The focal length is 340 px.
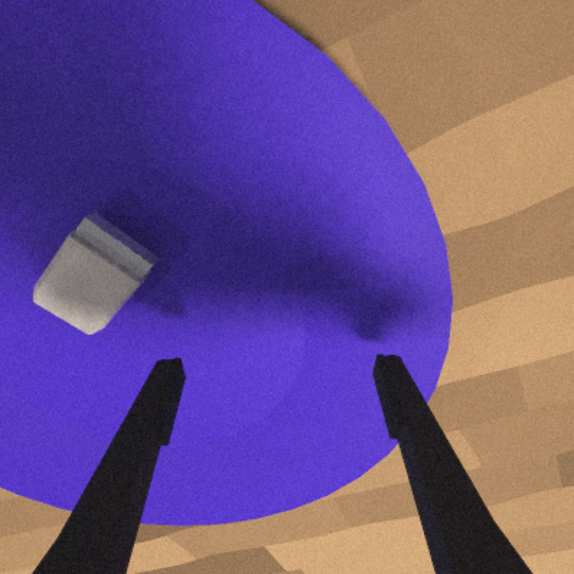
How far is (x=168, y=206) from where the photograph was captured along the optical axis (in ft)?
0.394

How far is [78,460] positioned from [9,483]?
4.1 centimetres

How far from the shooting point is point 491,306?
0.143 meters

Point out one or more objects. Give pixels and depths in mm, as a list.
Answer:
- plug [93, 274]: 124 mm
- plate [188, 169]: 111 mm

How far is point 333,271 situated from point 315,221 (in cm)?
2.2

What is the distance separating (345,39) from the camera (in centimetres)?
9.3

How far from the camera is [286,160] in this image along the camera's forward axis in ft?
0.337

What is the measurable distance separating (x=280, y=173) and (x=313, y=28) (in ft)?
0.140

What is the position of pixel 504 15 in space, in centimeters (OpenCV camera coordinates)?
(6.2, -7.8, 8.8)

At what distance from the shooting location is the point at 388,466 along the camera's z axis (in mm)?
204

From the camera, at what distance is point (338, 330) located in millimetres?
142

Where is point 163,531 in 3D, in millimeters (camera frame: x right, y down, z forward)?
(-83, 163, 252)

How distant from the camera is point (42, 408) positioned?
7.17 inches

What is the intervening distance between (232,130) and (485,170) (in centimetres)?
8.6

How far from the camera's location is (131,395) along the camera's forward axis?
6.86 inches
